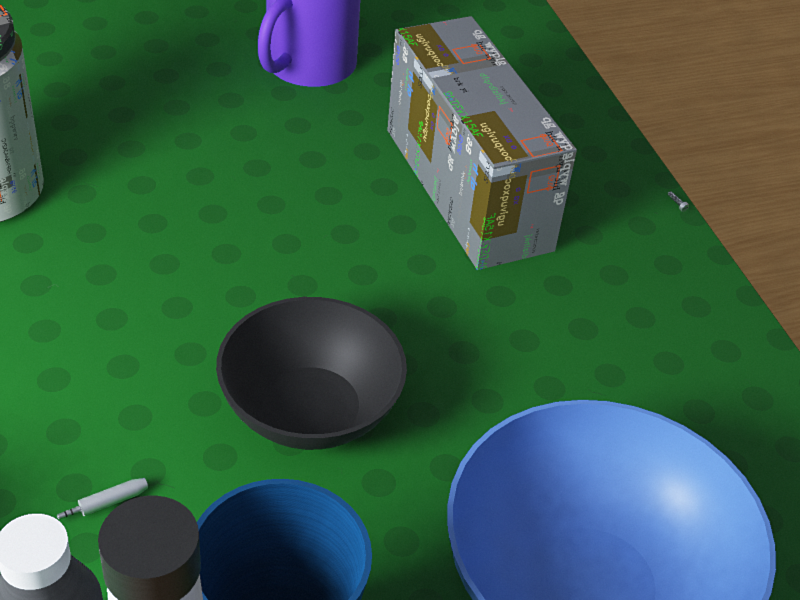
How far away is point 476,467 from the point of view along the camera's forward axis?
740mm

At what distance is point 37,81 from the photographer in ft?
3.420

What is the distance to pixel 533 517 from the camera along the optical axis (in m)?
0.765

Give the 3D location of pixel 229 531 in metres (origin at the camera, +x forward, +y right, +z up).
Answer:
(0.650, -0.086, -0.117)

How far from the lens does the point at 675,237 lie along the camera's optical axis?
3.163ft

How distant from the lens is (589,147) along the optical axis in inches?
40.70

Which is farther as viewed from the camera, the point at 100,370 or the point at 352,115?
the point at 352,115

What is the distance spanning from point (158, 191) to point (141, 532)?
59.5 centimetres

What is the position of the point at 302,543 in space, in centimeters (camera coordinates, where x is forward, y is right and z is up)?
(67.0, -5.1, -12.7)

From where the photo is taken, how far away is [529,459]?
76.8 centimetres

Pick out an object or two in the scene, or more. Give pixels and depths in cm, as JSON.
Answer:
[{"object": "mug", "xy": [310, 40], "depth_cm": 103.3}, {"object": "plug", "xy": [107, 498], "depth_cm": 75.1}]

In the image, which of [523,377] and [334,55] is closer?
[523,377]

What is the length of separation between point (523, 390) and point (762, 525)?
0.623 feet

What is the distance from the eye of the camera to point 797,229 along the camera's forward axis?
2.246 metres

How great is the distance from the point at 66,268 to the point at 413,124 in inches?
10.90

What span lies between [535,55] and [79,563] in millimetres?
683

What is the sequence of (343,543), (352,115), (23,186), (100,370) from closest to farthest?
(343,543), (100,370), (23,186), (352,115)

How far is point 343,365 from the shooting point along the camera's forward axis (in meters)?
0.837
